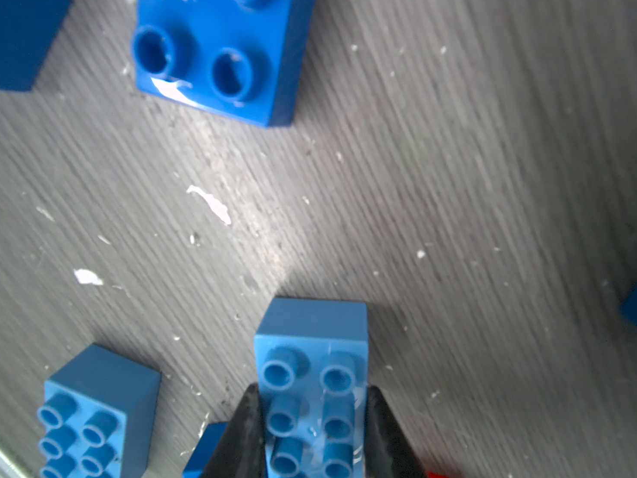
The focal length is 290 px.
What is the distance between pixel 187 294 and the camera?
0.341 ft

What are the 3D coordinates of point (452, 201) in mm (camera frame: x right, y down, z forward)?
(36, -9, 77)

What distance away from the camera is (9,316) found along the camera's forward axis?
0.125 meters

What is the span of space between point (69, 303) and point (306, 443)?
0.337 feet

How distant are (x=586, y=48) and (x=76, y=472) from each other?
0.679 ft

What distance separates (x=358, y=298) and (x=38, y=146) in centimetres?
11.2

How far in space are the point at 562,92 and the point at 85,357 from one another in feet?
0.559

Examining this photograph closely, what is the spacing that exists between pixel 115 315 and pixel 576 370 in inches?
6.25

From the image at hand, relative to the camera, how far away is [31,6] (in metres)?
0.074

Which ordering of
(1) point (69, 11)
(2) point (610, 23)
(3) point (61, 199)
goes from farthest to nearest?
1. (3) point (61, 199)
2. (1) point (69, 11)
3. (2) point (610, 23)

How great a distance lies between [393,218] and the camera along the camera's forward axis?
0.268 ft

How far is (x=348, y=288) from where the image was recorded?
9.1cm

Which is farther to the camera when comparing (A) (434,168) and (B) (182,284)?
(B) (182,284)

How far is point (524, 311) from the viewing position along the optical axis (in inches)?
3.27

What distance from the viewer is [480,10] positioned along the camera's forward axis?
0.063 metres

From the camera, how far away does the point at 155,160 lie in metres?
0.089

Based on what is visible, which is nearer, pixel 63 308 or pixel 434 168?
pixel 434 168

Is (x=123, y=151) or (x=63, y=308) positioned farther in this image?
(x=63, y=308)

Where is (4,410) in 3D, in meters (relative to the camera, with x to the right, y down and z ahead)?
(-0.154, 0.079, 0.149)

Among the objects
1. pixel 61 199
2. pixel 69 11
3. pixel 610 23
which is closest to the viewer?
pixel 610 23

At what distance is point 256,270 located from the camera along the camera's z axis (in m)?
0.095

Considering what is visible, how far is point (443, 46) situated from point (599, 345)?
0.090 meters

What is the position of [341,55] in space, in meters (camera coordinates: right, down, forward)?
(0.006, -0.042, 0.071)
